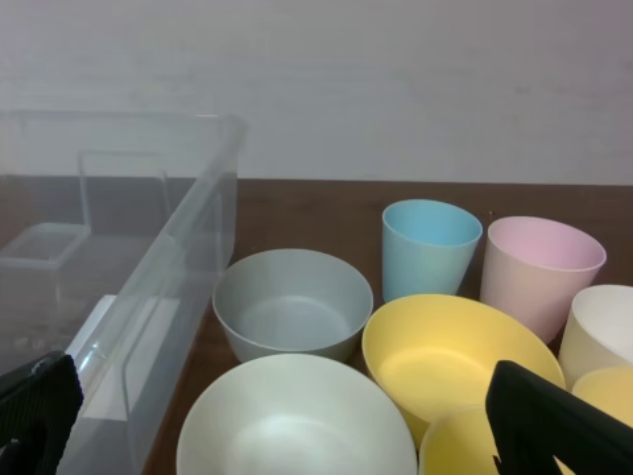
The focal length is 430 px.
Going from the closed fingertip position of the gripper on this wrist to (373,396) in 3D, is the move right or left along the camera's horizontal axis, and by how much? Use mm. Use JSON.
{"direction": "right", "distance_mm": 42}

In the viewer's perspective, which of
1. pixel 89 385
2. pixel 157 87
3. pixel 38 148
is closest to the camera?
pixel 89 385

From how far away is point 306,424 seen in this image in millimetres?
270

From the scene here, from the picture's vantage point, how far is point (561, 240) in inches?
14.01

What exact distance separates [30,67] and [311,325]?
0.498 meters

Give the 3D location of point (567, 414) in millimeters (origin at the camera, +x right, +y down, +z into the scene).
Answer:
(41, 29, 74)

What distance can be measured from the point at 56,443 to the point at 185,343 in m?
0.235

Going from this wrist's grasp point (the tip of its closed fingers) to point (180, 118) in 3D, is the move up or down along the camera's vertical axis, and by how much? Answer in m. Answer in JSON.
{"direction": "up", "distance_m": 0.151}

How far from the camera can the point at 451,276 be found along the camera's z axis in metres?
0.343

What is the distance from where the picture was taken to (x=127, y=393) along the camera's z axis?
0.662 feet

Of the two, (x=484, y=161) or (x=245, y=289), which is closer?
(x=245, y=289)

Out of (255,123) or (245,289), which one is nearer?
(245,289)

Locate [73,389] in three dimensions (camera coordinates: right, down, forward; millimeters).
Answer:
(-53, 34, 89)

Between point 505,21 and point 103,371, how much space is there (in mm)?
567

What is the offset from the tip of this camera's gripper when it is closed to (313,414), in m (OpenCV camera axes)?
(0.007, 0.077, 0.176)

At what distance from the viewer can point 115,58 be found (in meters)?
0.521

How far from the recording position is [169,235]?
0.221 m

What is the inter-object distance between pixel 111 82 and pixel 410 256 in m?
0.451

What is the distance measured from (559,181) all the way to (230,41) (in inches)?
19.47

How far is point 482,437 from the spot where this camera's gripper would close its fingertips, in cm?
16.1

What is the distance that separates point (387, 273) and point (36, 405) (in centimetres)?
31.9

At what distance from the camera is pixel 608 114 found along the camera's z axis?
1.934 feet

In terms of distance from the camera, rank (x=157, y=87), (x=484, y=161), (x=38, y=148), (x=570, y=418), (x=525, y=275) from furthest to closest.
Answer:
1. (x=484, y=161)
2. (x=157, y=87)
3. (x=38, y=148)
4. (x=525, y=275)
5. (x=570, y=418)

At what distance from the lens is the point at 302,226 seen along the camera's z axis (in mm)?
504

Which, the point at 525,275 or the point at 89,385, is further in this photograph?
the point at 525,275

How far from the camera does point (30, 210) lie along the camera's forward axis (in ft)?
1.468

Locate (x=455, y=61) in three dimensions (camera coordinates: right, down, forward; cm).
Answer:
(17.1, -21.9, 54.5)
